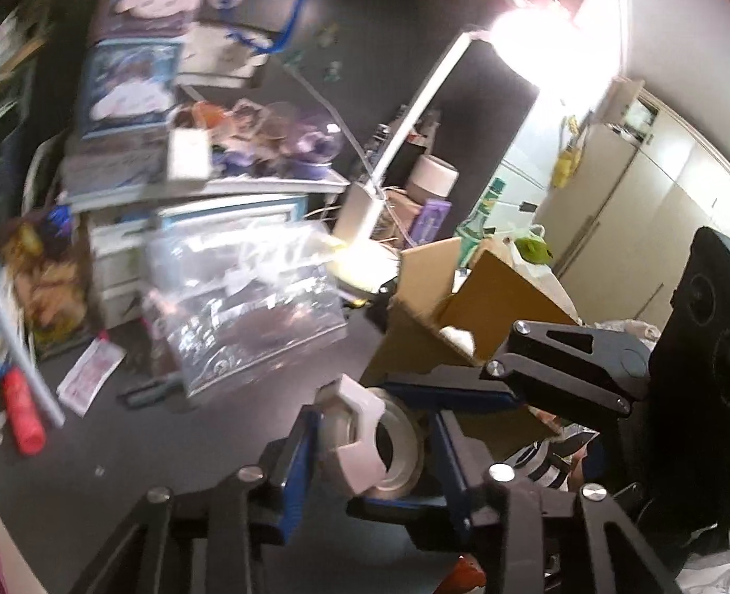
**Question:** please estimate depth for the spot at pixel (386, 534)
(in inches) A rough figure will do. Say it as you would aloud.
**Answer:** nine inches

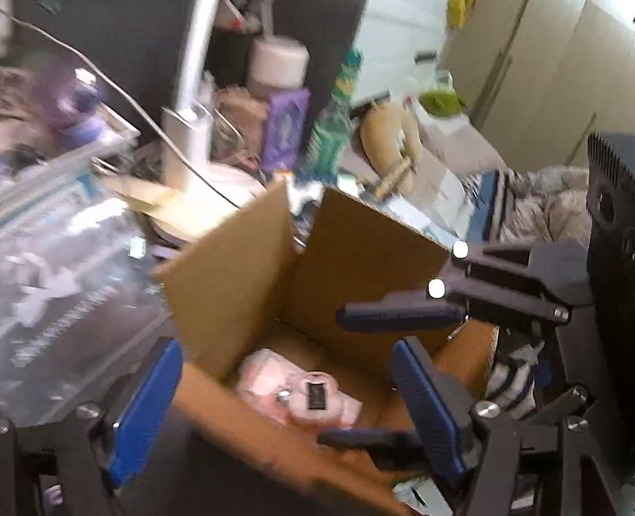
**Question:** please estimate depth for the spot at pixel (440, 168)
(in inches) A rough figure will do. Say it as you would aloud.
**Answer:** forty-six inches

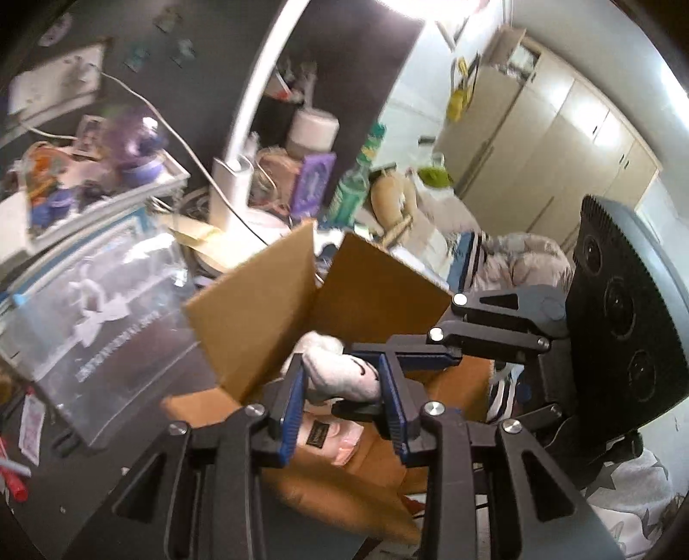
**Question:** please estimate depth for the spot at pixel (196, 87)
(in inches) A rough figure will do. Say it as you would aloud.
**Answer:** eleven inches

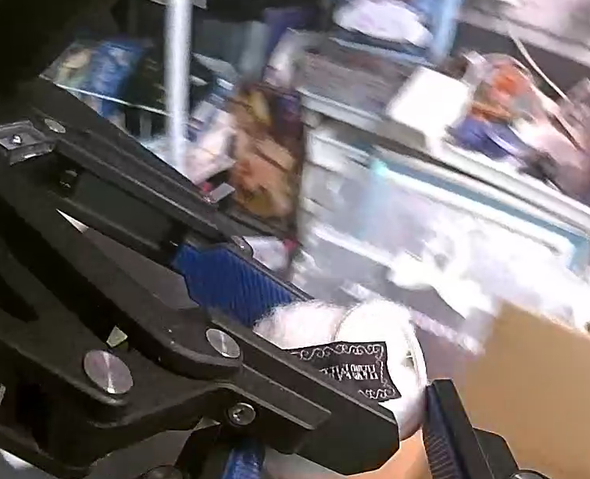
**Question:** please estimate depth for the spot at pixel (253, 17)
(in inches) A rough figure will do. Say it as you would aloud.
**Answer:** twenty-three inches

